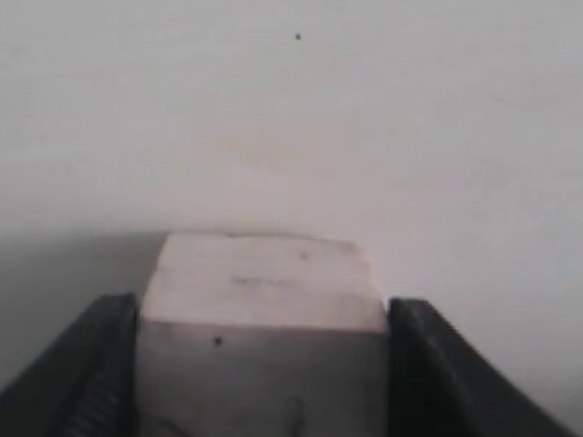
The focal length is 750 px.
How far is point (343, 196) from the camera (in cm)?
15.7
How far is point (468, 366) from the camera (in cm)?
9.6
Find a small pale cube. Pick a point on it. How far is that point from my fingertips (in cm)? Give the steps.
Where the fingertips would meet: pixel (271, 353), depth ≈ 12.0 cm
Small pale cube: pixel (261, 343), depth ≈ 9.9 cm
Forward = object depth − fingertip depth = 9.9 − 12.0 = -2.1 cm
Right of the fingertips ≈ -0.2 cm
Down from the fingertips ≈ -0.7 cm
Straight-line distance = √(forward² + right² + down²) = √((-2.1)² + (-0.2)² + (-0.7)²) = 2.2 cm
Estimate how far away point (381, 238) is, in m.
0.159
